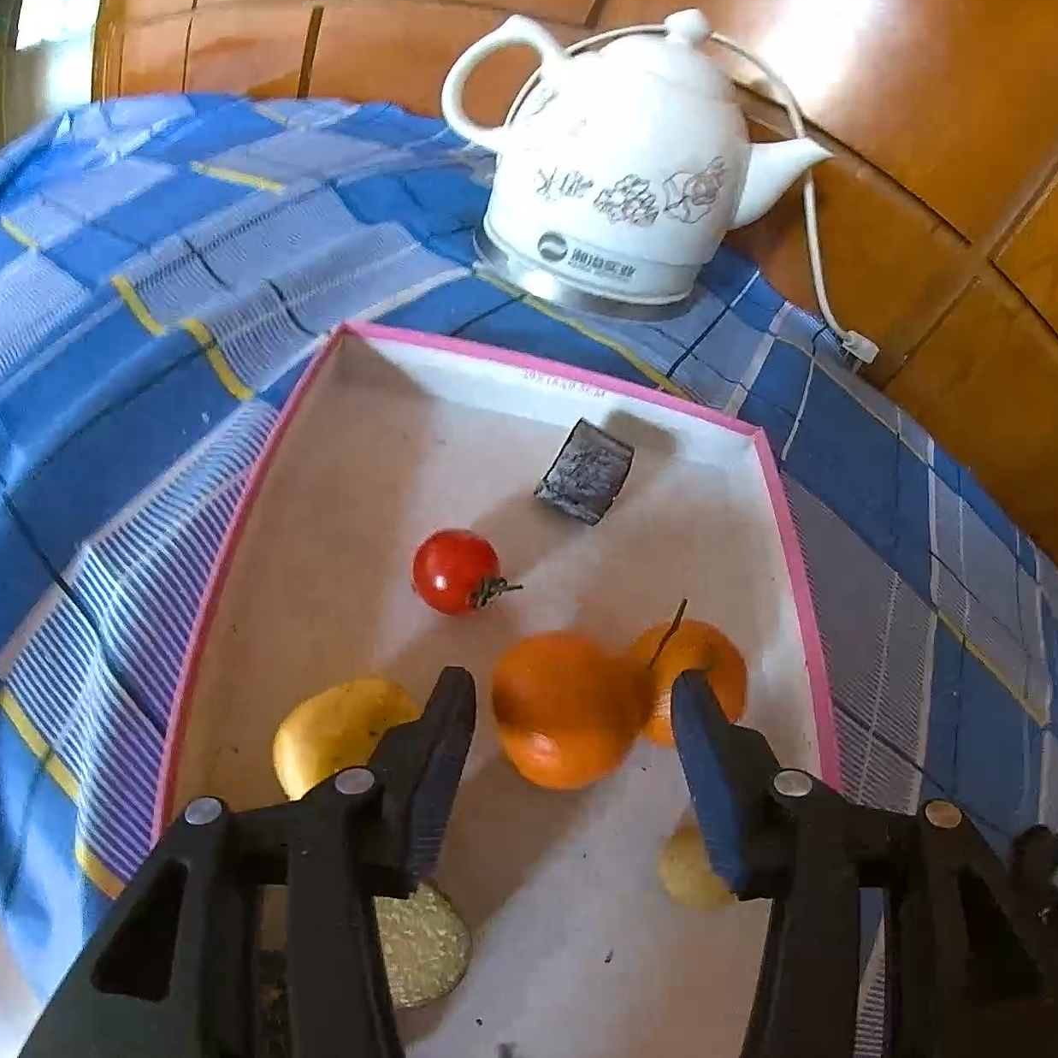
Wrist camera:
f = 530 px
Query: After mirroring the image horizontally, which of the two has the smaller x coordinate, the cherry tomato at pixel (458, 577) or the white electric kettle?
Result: the white electric kettle
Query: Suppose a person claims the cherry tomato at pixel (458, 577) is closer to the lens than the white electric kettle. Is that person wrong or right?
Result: right
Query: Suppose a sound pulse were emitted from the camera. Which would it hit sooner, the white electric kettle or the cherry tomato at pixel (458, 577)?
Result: the cherry tomato
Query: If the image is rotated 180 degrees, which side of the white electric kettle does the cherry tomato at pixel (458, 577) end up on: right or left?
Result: right
